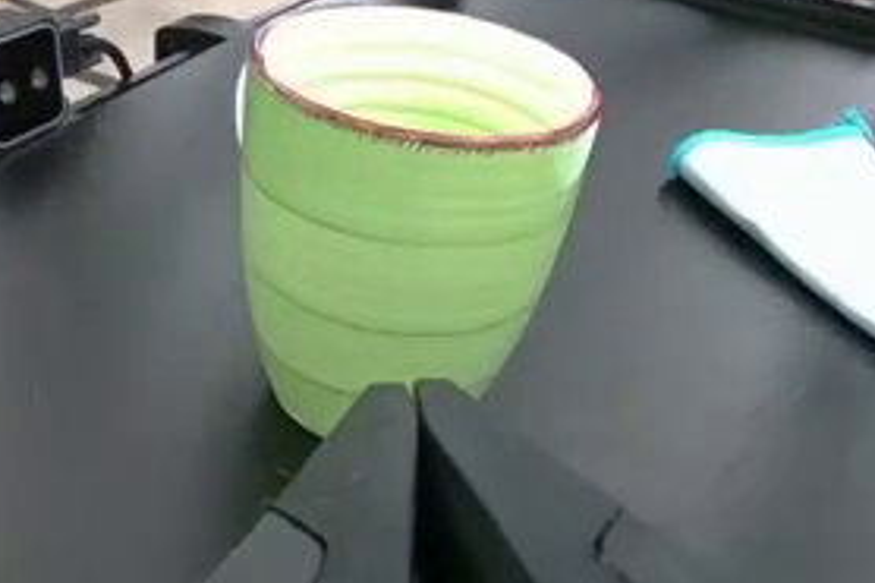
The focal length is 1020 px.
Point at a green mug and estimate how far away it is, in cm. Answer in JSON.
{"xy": [376, 237], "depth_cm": 24.3}
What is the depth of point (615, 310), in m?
0.361
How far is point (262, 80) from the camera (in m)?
0.246
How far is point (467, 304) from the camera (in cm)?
25.5
